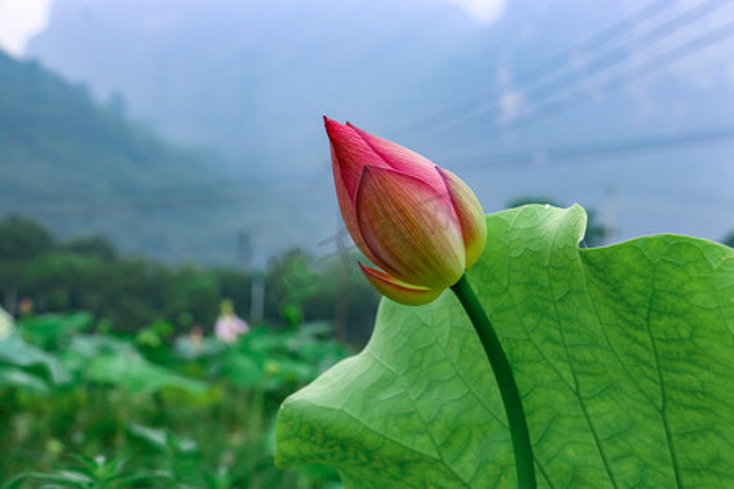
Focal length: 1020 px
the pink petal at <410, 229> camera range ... 52.8 cm
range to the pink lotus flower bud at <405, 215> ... 52.9 cm
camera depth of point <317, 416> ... 62.9 cm
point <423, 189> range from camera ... 53.3 cm
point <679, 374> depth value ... 57.0 cm
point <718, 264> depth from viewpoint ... 56.1 cm
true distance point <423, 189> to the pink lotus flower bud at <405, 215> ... 1.7 cm
